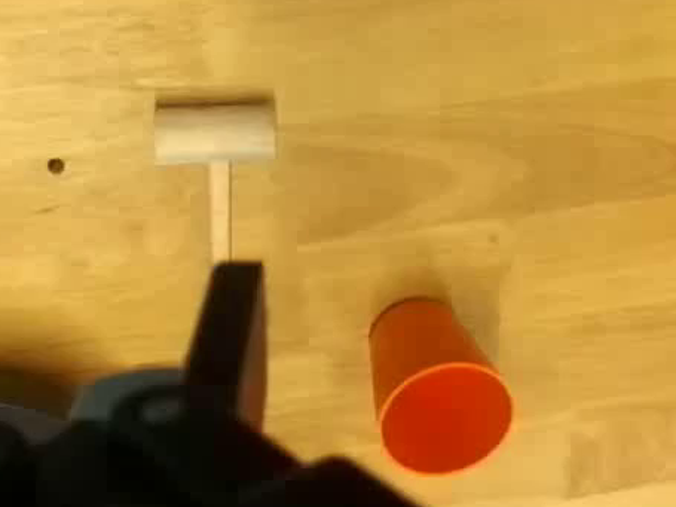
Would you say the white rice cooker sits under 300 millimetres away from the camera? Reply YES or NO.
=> can't see any white rice cooker
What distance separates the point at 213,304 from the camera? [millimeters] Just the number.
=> 143
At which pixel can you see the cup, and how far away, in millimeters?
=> 444,406, 627 millimetres
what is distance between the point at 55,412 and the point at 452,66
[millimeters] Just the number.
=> 305
